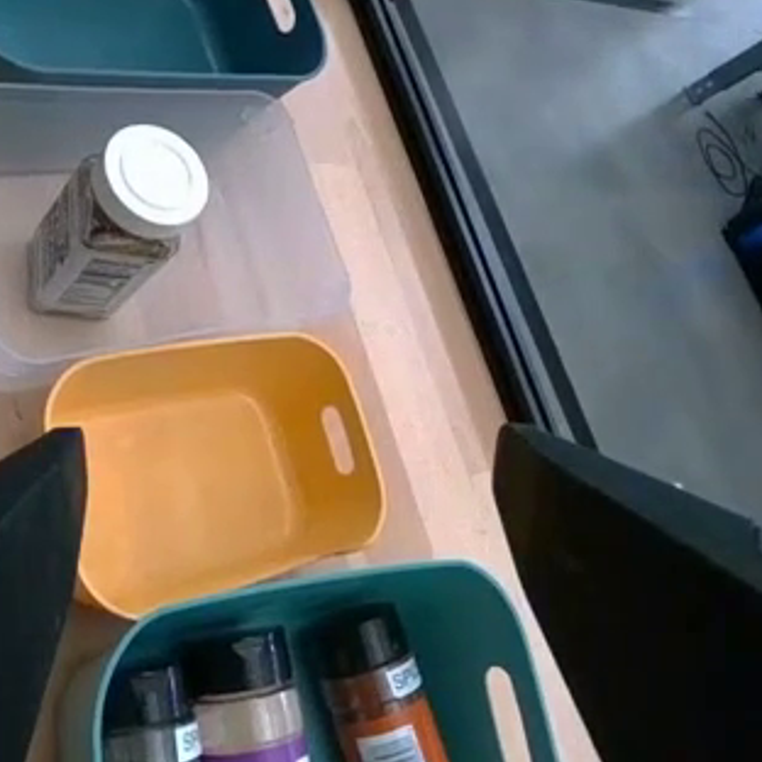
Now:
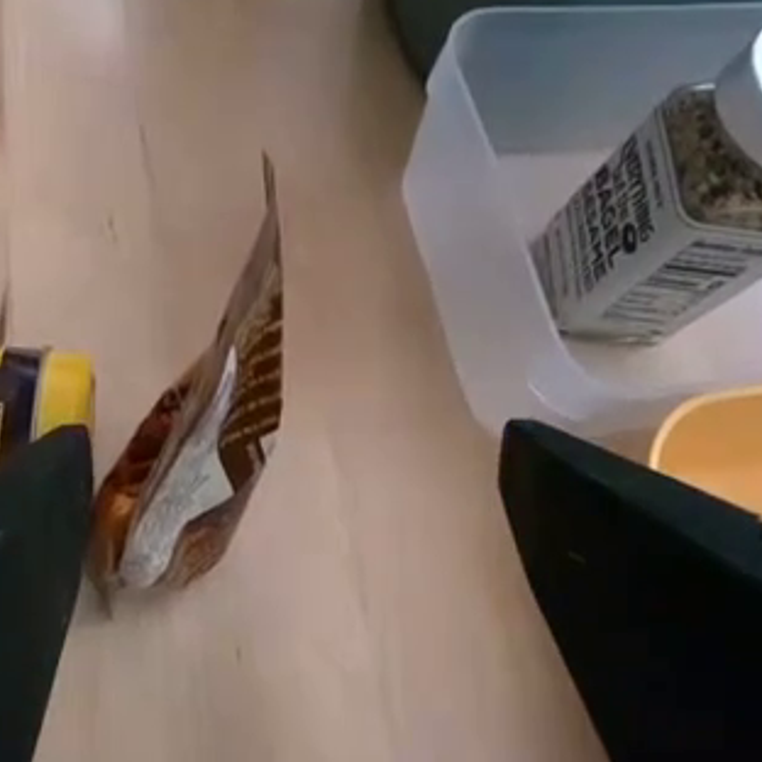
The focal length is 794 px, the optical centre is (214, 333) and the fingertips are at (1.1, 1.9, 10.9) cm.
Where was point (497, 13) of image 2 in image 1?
out of view
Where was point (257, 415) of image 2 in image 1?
out of view
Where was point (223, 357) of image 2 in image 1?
out of view
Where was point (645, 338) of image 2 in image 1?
[97, 314]
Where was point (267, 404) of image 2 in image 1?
out of view
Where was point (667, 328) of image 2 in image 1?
[109, 307]
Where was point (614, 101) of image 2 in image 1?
[72, 145]
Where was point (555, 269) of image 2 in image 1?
[34, 266]
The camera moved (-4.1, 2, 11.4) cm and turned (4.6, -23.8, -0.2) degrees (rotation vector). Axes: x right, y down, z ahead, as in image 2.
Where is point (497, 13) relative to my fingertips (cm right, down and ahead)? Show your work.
In image 1: out of view, so can't triangulate
Estimated depth ≈ 23.6 cm
Right of the camera = (x - centre x) × depth / focal length = (497 - 214) × 23.6 / 794 = 8.4 cm
Down from the camera = (y - centre y) × depth / focal length = (13 - 333) × 23.6 / 794 = -9.5 cm
From the fingertips = (right, down, depth) - fingertips = (8.4, -9.5, 23.6) - (1.1, 1.9, 10.9) = (7.3, -11.4, 12.7) cm
Between the fingers? no
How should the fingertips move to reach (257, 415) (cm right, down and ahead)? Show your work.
In image 1: out of view, so can't triangulate
Estimated depth ≈ 17.7 cm
Right of the camera = (x - centre x) × depth / focal length = (257 - 214) × 17.7 / 794 = 1.0 cm
Down from the camera = (y - centre y) × depth / focal length = (415 - 333) × 17.7 / 794 = 1.8 cm
From the fingertips = (right, down, depth) - fingertips = (1.0, 1.8, 17.7) - (1.1, 1.9, 10.9) = (-0.1, -0.1, 6.8) cm
Between the fingers? no
